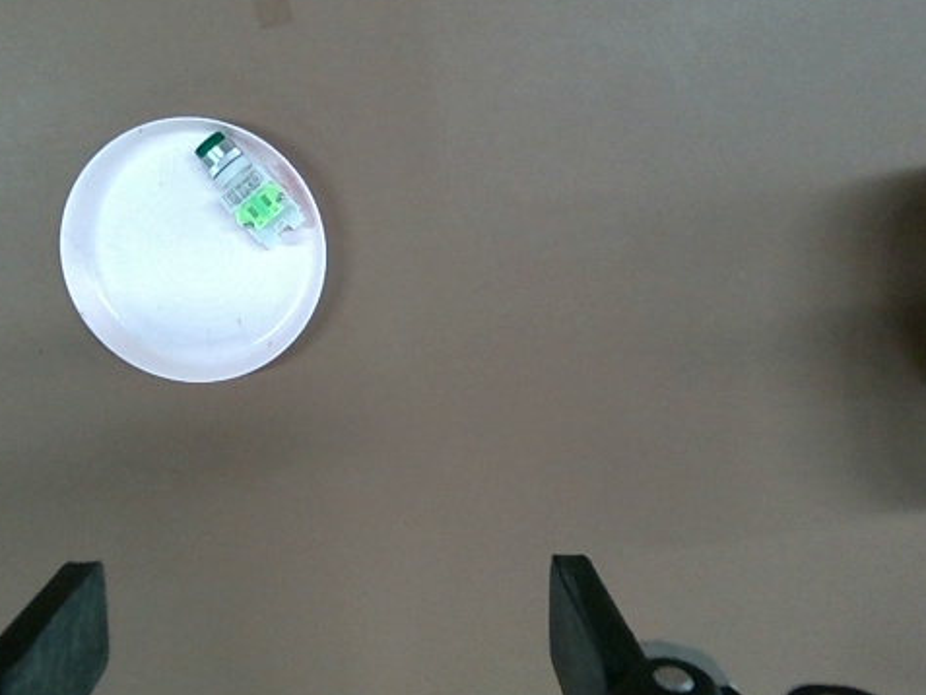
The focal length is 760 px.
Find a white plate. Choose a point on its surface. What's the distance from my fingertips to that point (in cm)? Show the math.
Where the fingertips would meet: at (333, 574), depth ≈ 16.4 cm
White plate: at (169, 282), depth ≈ 54.2 cm
Forward = object depth − fingertip depth = 54.2 − 16.4 = 37.8 cm
Right of the fingertips ≈ -14.2 cm
Down from the fingertips ≈ -6.8 cm
Straight-line distance = √(forward² + right² + down²) = √(37.8² + (-14.2)² + (-6.8)²) = 40.9 cm
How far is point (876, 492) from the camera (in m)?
0.562
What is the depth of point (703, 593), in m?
0.579
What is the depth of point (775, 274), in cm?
53.6
